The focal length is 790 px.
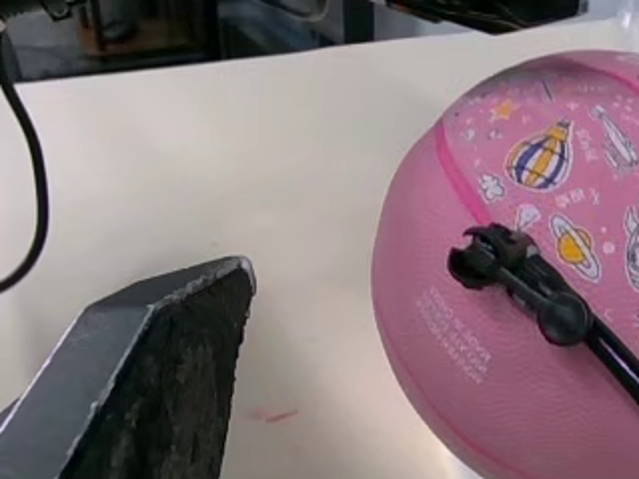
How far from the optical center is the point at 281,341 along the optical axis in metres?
0.423

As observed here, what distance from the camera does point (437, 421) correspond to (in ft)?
0.880

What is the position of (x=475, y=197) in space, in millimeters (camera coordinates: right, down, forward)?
(50, -14, 248)

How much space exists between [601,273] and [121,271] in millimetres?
332

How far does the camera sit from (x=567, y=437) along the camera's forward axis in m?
0.234

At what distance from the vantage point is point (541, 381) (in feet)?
0.757

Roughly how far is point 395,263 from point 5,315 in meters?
0.264

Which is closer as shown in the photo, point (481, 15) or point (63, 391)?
point (63, 391)

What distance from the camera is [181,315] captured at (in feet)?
0.267

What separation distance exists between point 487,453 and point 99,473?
209 millimetres

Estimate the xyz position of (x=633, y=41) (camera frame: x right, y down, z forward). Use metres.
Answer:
(0.325, -0.206, 0.773)

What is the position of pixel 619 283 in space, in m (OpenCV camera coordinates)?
(0.089, 0.013, 0.223)

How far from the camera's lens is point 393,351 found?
27.7 cm

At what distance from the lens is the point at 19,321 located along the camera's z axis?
446mm

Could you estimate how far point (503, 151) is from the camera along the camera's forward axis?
0.250 meters

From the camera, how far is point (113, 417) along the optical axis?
2.65 inches

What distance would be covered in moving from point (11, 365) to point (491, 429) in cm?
26.3

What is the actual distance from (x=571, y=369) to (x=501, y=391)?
0.95 inches

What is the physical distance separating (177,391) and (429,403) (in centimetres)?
19.7

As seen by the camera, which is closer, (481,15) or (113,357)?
(113,357)
